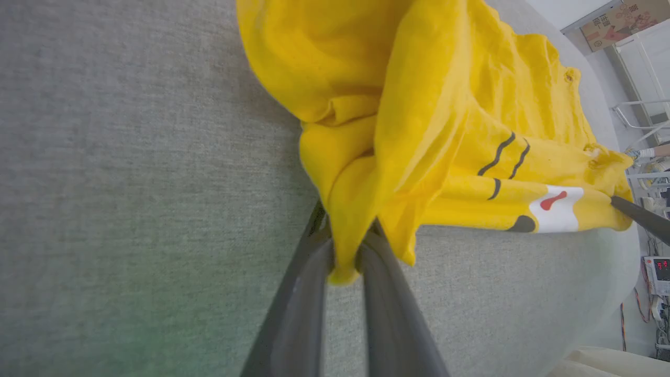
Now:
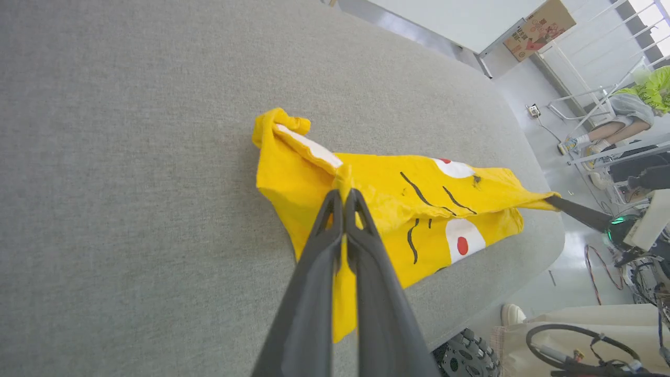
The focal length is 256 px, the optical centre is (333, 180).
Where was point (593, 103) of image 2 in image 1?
[664, 114]
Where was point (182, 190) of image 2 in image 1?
[102, 172]
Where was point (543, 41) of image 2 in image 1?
[626, 32]
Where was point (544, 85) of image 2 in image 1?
[614, 84]
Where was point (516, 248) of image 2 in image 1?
[605, 297]
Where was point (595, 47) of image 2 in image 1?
out of view
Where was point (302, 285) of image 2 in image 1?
on the gripper
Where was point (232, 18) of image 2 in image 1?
out of view
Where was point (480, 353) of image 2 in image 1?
out of view
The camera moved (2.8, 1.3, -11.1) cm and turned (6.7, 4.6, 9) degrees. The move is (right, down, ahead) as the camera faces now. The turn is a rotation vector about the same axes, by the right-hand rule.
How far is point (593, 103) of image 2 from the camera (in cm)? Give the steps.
Match in image 1: (664, 114)
Lens distortion: too large to triangulate
Estimated depth: about 291.5 cm
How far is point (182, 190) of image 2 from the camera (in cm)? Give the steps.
Match in image 1: (102, 172)
Lens distortion: too large to triangulate
Estimated depth: about 18.9 cm
